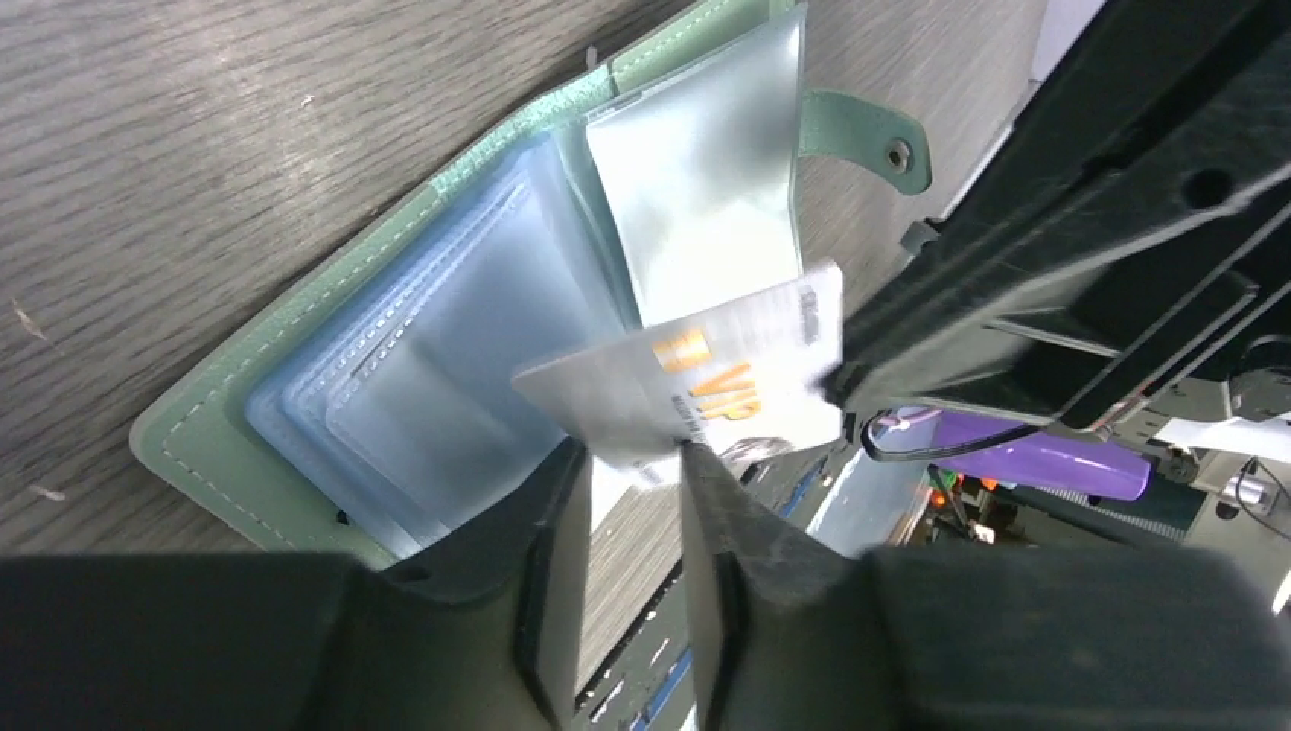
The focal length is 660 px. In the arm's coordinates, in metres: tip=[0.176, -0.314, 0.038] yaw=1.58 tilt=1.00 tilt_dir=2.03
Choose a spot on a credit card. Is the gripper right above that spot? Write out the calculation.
Credit card: pixel (705, 379)
Spot straight below the gripper: (631, 448)
Gap right in the picture ≈ -0.005 m (measured parallel to the ground, though from here the point appears right of the landing spot)
Gap up in the picture ≈ 0.027 m
Picture right, in the arm's axes = (cos(yaw), sin(yaw)) = (cos(1.58), sin(1.58)) = (-0.009, 1.000)
Picture up, in the arm's axes = (-sin(yaw), cos(yaw)) = (-1.000, -0.009)
Move = gap right * picture right + gap up * picture up = -0.005 * (-0.009, 1.000) + 0.027 * (-1.000, -0.009) = (-0.027, -0.005) m
Target = tip + move = (0.176, -0.314) + (-0.027, -0.005) = (0.149, -0.319) m
Length of the move = sqrt((-0.027)^2 + (-0.005)^2) = 0.027 m
Lined up (within 0.02 m)? 0.027 >= 0.02, so no
